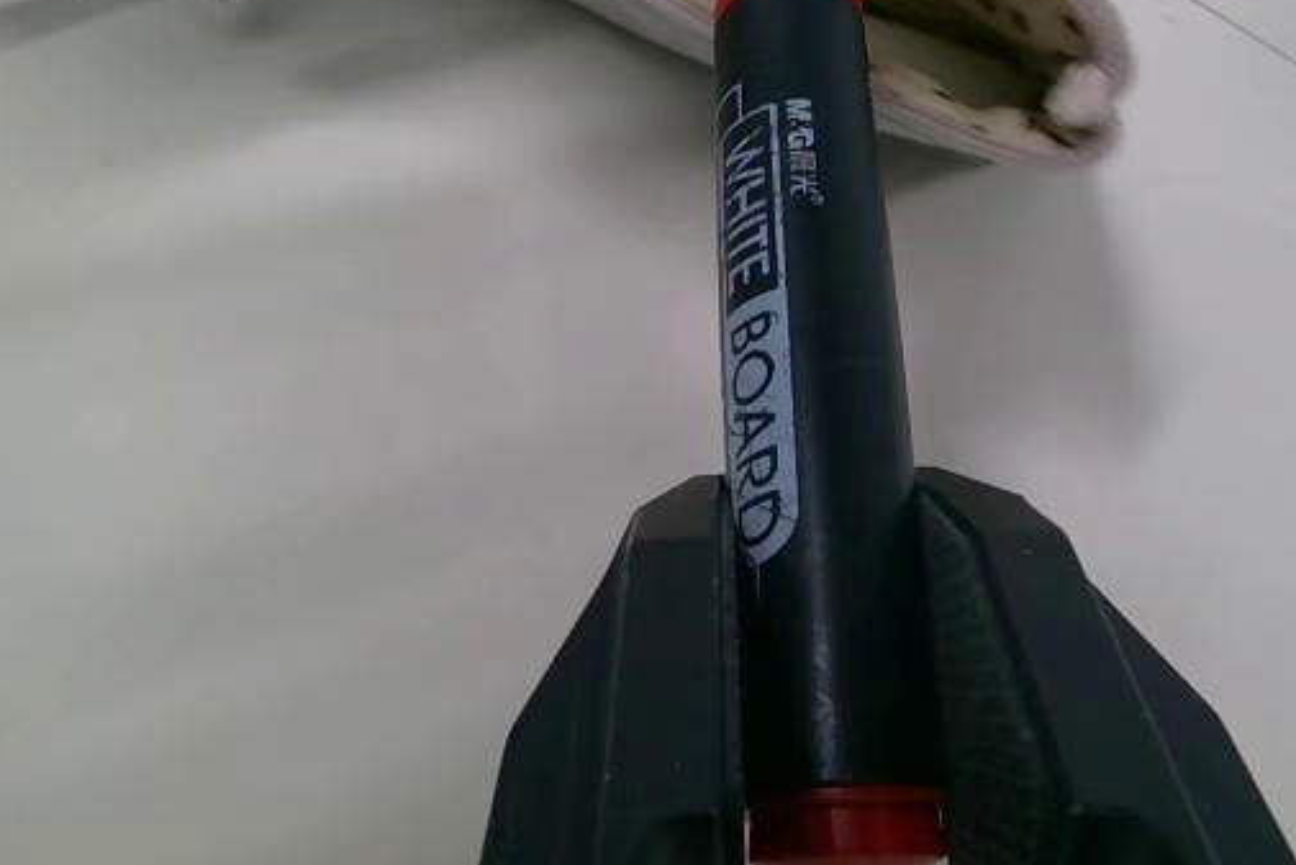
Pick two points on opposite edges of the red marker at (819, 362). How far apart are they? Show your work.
Real size ≈ 1.7 cm
Edge pixels: (721, 369), (901, 358)
Size in pixels = sqrt((901 - 721)^2 + (369 - 358)^2) = 180 px
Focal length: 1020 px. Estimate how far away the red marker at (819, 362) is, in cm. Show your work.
Depth = focal length * real size / size in pixels = 1020 * 1.7 / 180 = 9.6 cm
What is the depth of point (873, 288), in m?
0.099
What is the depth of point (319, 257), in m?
0.182
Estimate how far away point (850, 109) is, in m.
0.107
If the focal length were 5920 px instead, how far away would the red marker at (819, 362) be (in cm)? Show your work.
Depth = focal length * real size / size in pixels = 5920 * 1.7 / 180 = 55.9 cm
